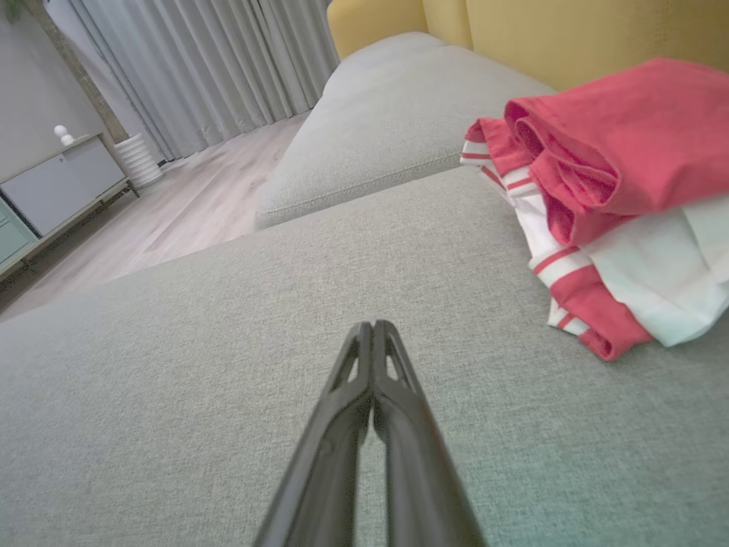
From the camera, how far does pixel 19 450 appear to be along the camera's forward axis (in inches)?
9.18

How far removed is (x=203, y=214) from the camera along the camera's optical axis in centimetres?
193.1

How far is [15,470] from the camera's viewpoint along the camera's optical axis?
0.220 meters

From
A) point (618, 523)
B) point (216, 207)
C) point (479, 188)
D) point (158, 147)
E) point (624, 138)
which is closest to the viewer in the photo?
point (618, 523)

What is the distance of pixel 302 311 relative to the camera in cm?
24.8

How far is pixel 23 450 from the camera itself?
0.231m

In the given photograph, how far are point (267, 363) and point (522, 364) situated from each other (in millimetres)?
140

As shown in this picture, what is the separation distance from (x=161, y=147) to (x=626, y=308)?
4.335 metres

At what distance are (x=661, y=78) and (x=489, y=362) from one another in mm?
182

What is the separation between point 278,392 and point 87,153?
302.6 centimetres

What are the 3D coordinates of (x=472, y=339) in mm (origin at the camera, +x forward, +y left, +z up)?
(187, -55, -33)

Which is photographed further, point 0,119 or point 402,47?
point 0,119

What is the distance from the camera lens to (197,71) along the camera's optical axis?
340.9cm

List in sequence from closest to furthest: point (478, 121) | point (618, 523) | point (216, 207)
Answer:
point (618, 523)
point (478, 121)
point (216, 207)

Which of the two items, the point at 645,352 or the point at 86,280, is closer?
the point at 645,352

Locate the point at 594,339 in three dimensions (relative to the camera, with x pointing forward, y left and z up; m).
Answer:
(0.159, -0.101, -0.029)

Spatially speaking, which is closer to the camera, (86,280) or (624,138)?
(624,138)

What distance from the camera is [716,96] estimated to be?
0.192 metres

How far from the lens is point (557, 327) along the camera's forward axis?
0.576 ft

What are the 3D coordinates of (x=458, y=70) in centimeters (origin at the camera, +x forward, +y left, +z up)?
(85.3, -20.7, 44.7)

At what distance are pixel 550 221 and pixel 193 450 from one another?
0.705ft

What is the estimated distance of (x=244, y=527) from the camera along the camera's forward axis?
14.8 cm

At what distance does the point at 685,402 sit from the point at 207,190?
97.58 inches
